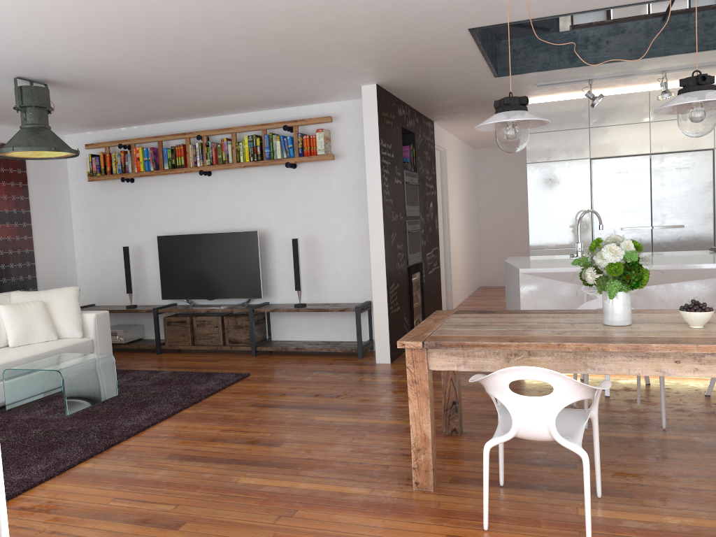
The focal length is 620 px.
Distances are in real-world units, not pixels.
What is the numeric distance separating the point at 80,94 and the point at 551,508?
478 centimetres

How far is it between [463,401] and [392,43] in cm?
253

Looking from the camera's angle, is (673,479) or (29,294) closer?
(673,479)

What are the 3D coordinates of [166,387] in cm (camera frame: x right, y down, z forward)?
(-159, 99, 517)

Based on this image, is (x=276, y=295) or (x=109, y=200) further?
(x=109, y=200)

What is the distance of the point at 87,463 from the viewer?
3578 mm

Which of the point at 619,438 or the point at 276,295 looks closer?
the point at 619,438

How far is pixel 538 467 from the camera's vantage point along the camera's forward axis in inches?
125

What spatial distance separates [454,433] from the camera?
146 inches

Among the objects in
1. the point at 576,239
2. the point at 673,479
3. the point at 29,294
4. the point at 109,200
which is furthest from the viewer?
the point at 109,200

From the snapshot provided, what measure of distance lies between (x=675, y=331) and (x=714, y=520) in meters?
0.79

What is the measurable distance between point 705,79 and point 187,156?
5116mm

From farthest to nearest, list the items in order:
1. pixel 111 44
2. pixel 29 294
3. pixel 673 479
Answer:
pixel 29 294 > pixel 111 44 > pixel 673 479

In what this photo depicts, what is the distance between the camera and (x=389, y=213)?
5.74 meters

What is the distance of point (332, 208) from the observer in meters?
6.28

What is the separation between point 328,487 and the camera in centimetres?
308

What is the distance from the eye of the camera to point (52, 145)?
4572 mm

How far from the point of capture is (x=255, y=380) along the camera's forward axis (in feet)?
17.4

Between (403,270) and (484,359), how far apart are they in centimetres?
333

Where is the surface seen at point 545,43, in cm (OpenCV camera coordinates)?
(159, -191, 527)

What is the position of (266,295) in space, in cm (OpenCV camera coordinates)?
(-98, 29, 661)

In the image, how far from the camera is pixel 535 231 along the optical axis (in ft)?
21.7

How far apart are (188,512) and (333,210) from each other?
3842 mm
